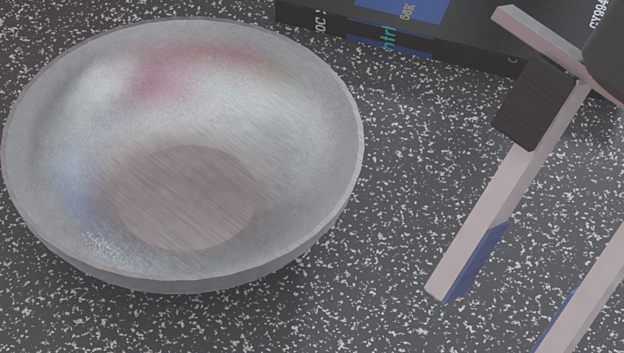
Assess if the bowl at 182,154 is at a larger distance from the camera than the point at 496,220. Write 1 for yes and 0 for no.
1
Camera distance of the point at 493,48 (cm)?
94.1 cm
How much distance separates the camera from the point at 503,9 (cm)?
58.2 cm
How far is it from the point at 224,222 over to the bowl at 182,154 (cm)?
5.8 cm
Tell me how far it is between the point at 496,220 and the point at 163,90. Report lengths in cm.
36.1 cm
Tell me the distance from the camera to the point at 224,222. Report lengths in cm.
86.4 cm
